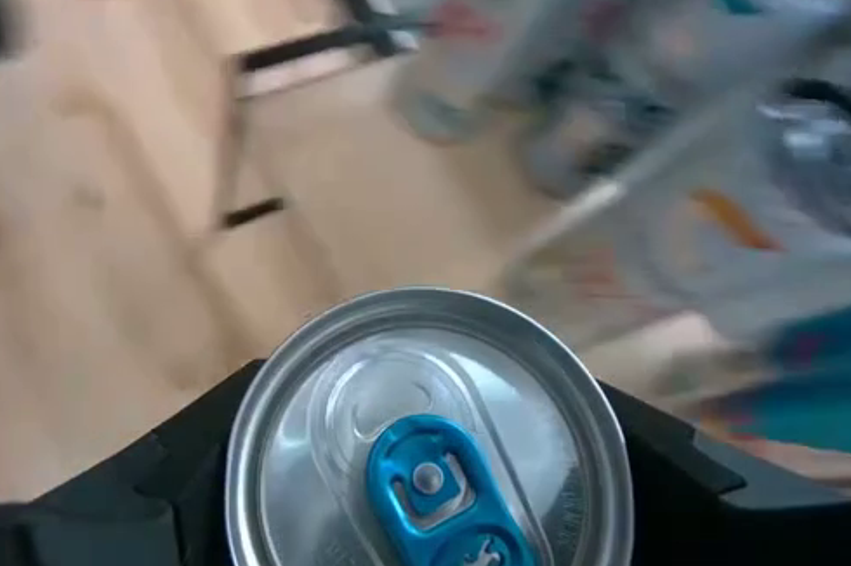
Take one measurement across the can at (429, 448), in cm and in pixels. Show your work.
True size ≈ 5.2 cm
Endpoints: (228, 448), (624, 448)
Size in pixels = 624 - 228 = 396 px
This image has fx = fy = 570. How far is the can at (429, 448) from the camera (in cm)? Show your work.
Depth = focal length * true size / size in pixels = 570 * 5.2 / 396 = 7.5 cm
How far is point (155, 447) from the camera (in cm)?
7.1
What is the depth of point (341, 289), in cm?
27.6
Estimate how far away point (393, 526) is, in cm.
6.9
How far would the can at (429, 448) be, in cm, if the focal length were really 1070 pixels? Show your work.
Depth = focal length * true size / size in pixels = 1070 * 5.2 / 396 = 14.1 cm
